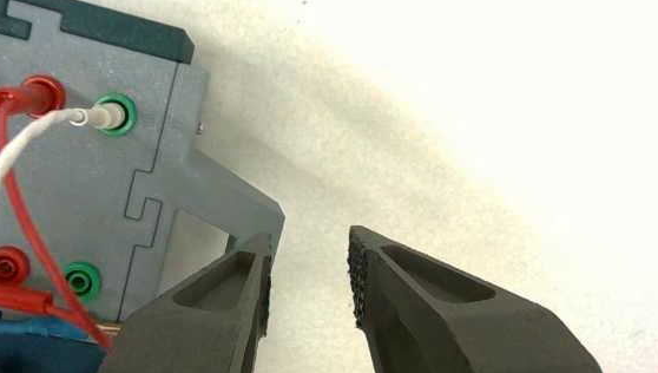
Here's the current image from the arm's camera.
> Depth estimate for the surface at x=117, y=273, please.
16.2 cm
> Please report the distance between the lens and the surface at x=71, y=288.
15.7 cm
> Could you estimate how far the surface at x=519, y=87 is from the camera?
27.2 cm
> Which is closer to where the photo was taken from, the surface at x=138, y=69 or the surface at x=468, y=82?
the surface at x=138, y=69
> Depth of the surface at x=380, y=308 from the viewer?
12.3 cm
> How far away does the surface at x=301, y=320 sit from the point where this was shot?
27.4 cm
